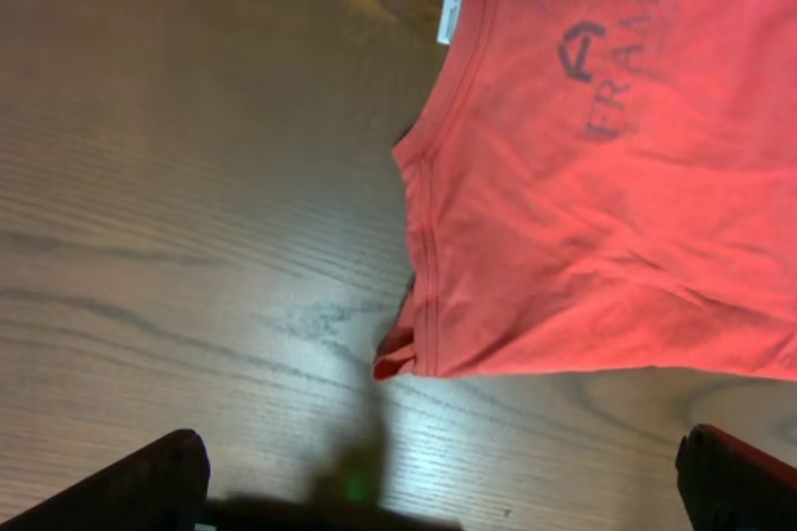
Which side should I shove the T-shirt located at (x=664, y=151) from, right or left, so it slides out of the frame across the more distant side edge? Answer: right
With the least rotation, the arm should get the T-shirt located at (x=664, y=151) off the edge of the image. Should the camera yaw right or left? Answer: left
